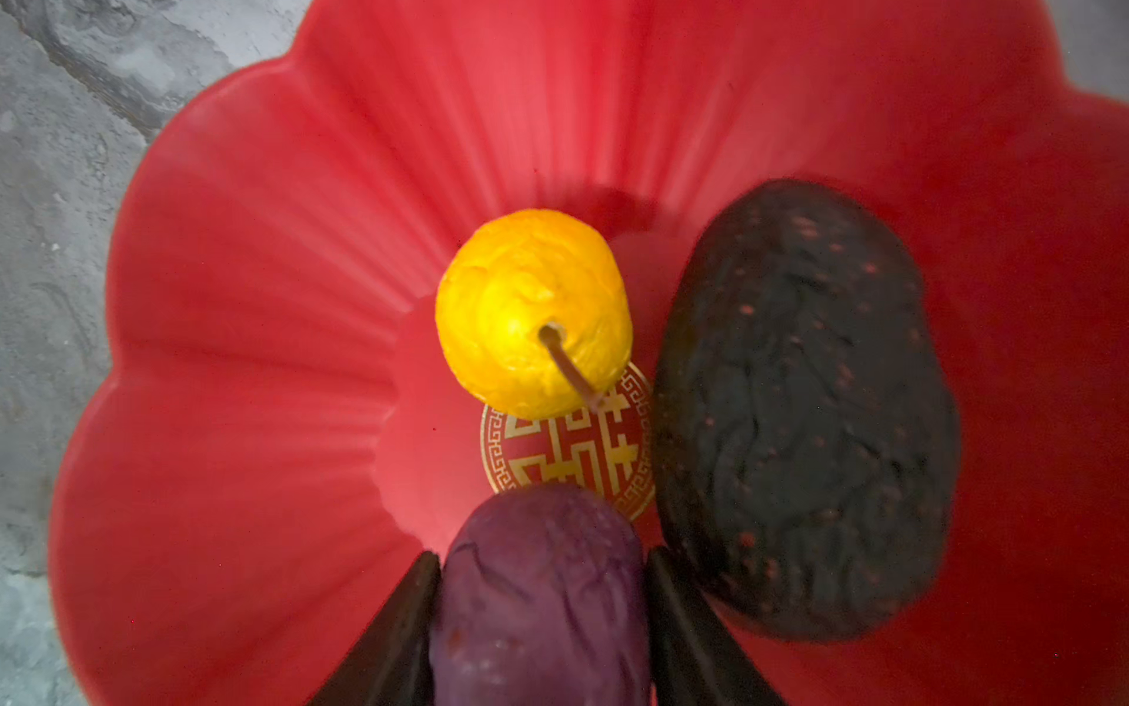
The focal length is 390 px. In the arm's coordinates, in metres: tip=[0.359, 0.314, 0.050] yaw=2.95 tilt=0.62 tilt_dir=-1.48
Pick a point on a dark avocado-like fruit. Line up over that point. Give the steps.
Dark avocado-like fruit: at (805, 437)
Going straight down, the gripper lands at: (533, 571)
Error right in the image ≈ 0.052 m
Error up in the image ≈ 0.031 m
Image right, in the arm's axes = (cos(yaw), sin(yaw)) = (cos(2.95), sin(2.95)) = (-0.982, 0.190)
Image up, in the arm's axes = (-sin(yaw), cos(yaw)) = (-0.190, -0.982)
Move = error right × image right + error up × image up = 0.052 × (-0.982, 0.190) + 0.031 × (-0.190, -0.982) = (-0.057, -0.021) m
Goal = tip + move = (0.359, 0.314) + (-0.057, -0.021) = (0.302, 0.293) m
Length of the move = √((-0.057)² + (-0.021)²) = 0.061 m
Already lined up (within 0.02 m)? 0.061 ≥ 0.02, so no
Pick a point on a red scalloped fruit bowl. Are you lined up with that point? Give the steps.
Red scalloped fruit bowl: at (272, 462)
Going straight down, the gripper lands at: (533, 571)
Error right in the image ≈ -0.086 m
Error up in the image ≈ 0.019 m
Image right, in the arm's axes = (cos(yaw), sin(yaw)) = (cos(2.95), sin(2.95)) = (-0.982, 0.190)
Image up, in the arm's axes = (-sin(yaw), cos(yaw)) = (-0.190, -0.982)
Move = error right × image right + error up × image up = -0.086 × (-0.982, 0.190) + 0.019 × (-0.190, -0.982) = (0.081, -0.035) m
Goal = tip + move = (0.359, 0.314) + (0.081, -0.035) = (0.440, 0.279) m
Length of the move = √(0.081² + (-0.035)²) = 0.088 m
Lined up (within 0.02 m)? 0.088 ≥ 0.02, so no
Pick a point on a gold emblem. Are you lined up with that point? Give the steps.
Gold emblem: at (566, 449)
Going straight down, the gripper lands at: (533, 571)
Error right in the image ≈ 0.005 m
Error up in the image ≈ 0.022 m
Image right, in the arm's axes = (cos(yaw), sin(yaw)) = (cos(2.95), sin(2.95)) = (-0.982, 0.190)
Image up, in the arm's axes = (-sin(yaw), cos(yaw)) = (-0.190, -0.982)
Move = error right × image right + error up × image up = 0.005 × (-0.982, 0.190) + 0.022 × (-0.190, -0.982) = (-0.009, -0.021) m
Goal = tip + move = (0.359, 0.314) + (-0.009, -0.021) = (0.350, 0.293) m
Length of the move = √((-0.009)² + (-0.021)²) = 0.023 m
Lined up (within 0.02 m)? 0.023 ≥ 0.02, so no
